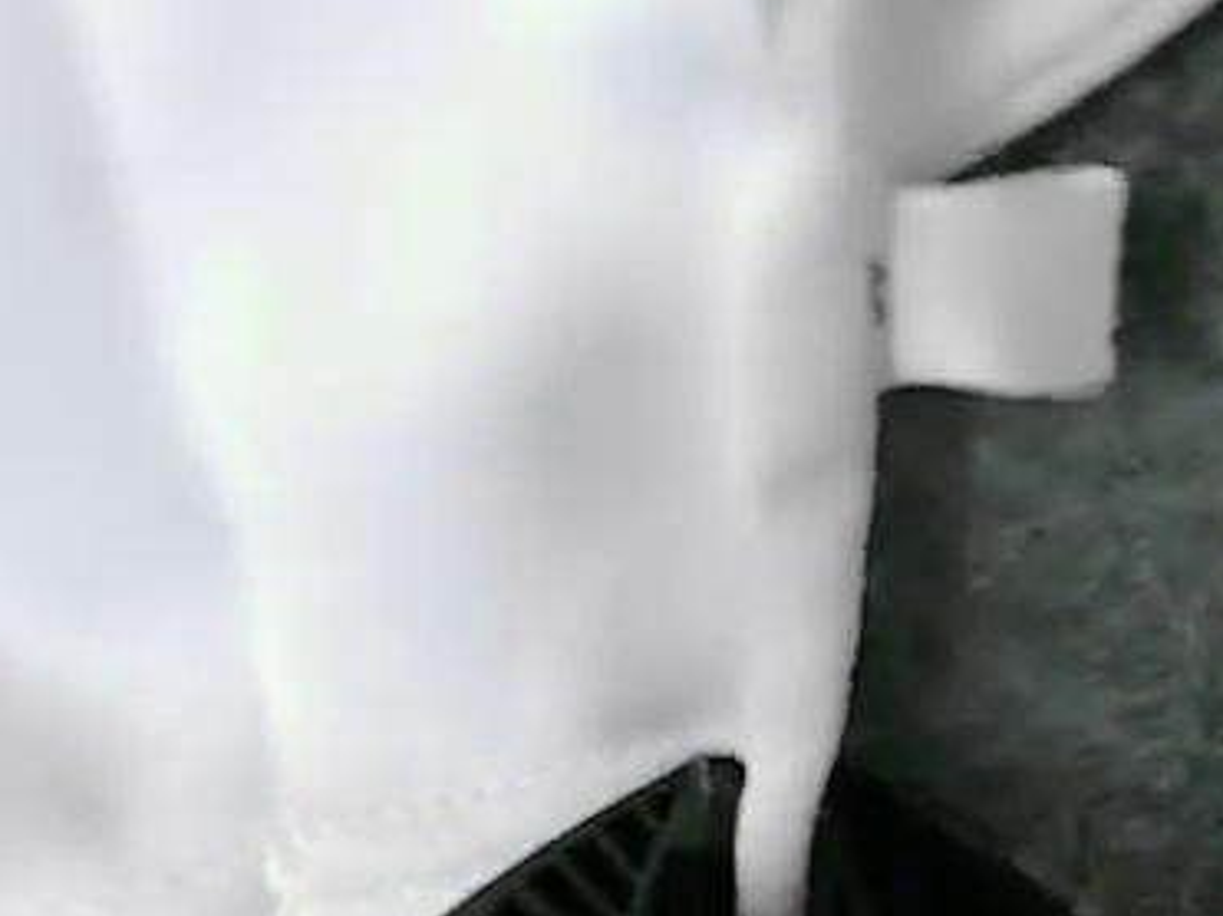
In the real world, how wide is the little tag, in centimeters? Number only. 1.7
Can you estimate how far the little tag near x=1007, y=278 is from the white shirt near x=281, y=278, in centimeters? Number only. 5.4
Range to the little tag, in centimeters? Number only. 11.1
